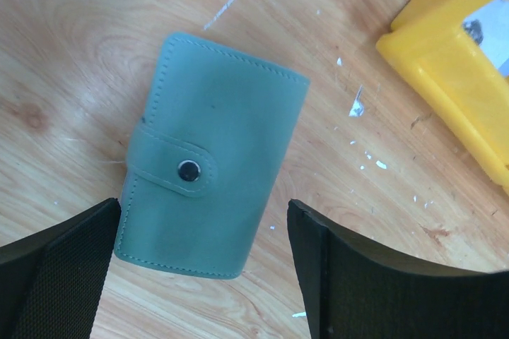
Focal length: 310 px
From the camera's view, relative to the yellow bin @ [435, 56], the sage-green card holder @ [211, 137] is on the left.
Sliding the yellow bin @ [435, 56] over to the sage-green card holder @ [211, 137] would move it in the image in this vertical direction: down.
